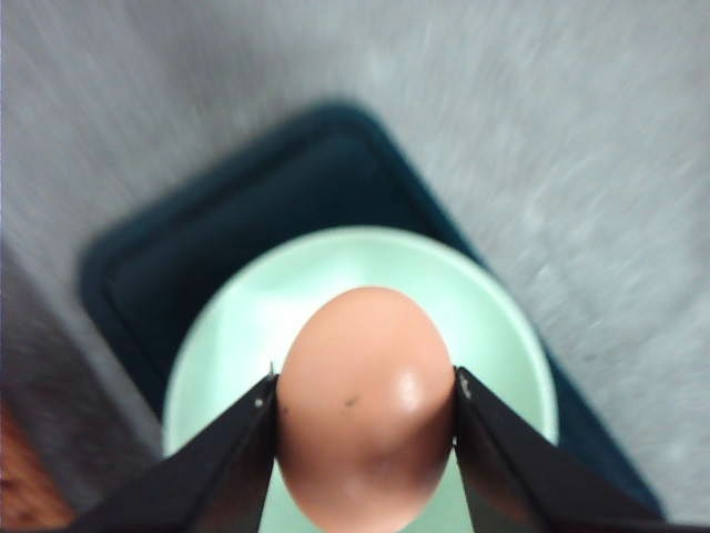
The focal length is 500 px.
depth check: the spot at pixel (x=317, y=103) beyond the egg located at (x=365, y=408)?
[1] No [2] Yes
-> 2
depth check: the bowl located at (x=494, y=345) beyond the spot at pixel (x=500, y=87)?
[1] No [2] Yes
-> 1
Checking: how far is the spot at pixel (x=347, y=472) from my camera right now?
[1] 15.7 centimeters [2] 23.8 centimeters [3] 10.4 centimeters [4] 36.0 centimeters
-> 3
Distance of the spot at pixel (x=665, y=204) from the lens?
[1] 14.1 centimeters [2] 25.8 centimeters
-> 2
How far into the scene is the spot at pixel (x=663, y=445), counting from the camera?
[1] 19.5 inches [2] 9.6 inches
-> 2
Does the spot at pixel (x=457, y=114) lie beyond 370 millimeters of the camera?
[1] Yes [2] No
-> 2
